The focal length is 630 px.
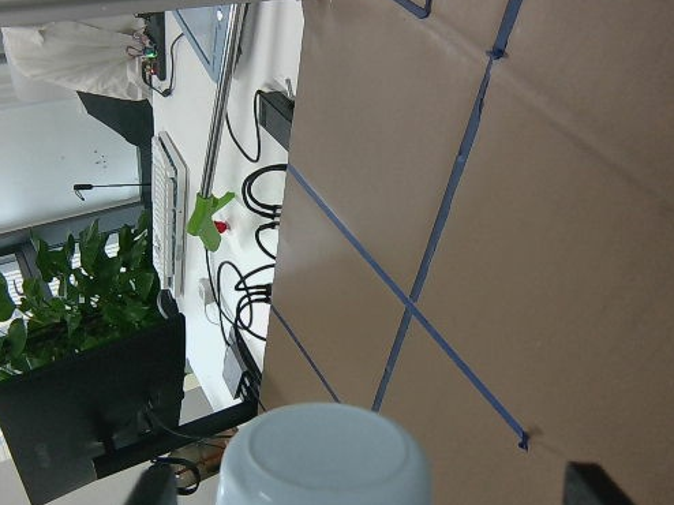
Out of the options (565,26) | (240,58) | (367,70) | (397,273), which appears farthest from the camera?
(240,58)

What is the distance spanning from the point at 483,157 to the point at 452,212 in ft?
0.198

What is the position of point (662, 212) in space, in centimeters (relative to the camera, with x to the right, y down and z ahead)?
(18.1, -2.2, 35.9)

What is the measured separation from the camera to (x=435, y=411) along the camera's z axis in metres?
0.610

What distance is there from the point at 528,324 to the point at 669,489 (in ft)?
0.447

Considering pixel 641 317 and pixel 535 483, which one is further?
pixel 535 483

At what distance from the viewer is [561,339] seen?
0.449m

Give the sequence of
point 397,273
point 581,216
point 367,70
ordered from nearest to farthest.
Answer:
point 581,216 < point 367,70 < point 397,273

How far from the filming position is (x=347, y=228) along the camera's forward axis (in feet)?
2.150

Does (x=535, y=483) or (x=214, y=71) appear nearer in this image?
(x=535, y=483)

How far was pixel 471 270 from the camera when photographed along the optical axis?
1.670 feet

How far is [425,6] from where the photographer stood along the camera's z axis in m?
0.471

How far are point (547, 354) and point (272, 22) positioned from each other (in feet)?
1.844

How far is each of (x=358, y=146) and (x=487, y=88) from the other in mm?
175

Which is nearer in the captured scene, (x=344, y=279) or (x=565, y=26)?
(x=565, y=26)

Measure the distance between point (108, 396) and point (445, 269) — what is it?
76.7 centimetres

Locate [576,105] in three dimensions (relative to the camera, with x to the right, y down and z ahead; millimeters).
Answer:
(144, -88, 386)

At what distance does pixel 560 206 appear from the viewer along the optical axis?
1.371ft

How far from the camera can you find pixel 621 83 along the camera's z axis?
1.174ft

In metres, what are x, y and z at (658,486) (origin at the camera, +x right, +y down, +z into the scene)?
(0.207, 0.151, 0.414)

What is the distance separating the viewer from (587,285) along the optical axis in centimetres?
41.7

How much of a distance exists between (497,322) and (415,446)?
0.344m

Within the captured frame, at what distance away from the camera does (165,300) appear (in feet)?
5.385
